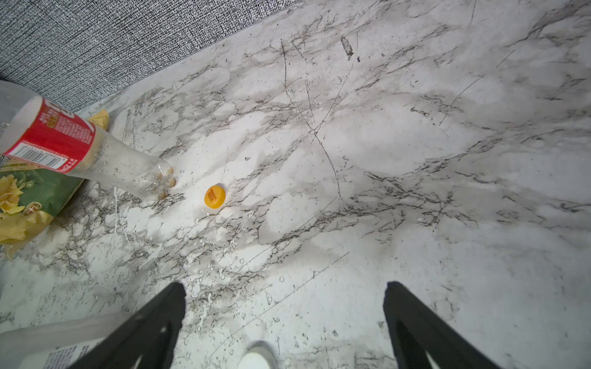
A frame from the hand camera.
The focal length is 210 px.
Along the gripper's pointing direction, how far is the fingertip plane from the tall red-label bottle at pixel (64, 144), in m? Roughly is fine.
0.14
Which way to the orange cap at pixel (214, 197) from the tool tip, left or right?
left
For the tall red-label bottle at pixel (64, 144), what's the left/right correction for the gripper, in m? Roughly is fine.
0.23 to the left
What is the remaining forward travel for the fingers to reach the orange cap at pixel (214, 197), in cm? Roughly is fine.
18
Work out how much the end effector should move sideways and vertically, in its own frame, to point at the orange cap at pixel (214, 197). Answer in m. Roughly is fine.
0.10 to the left, then 0.06 down
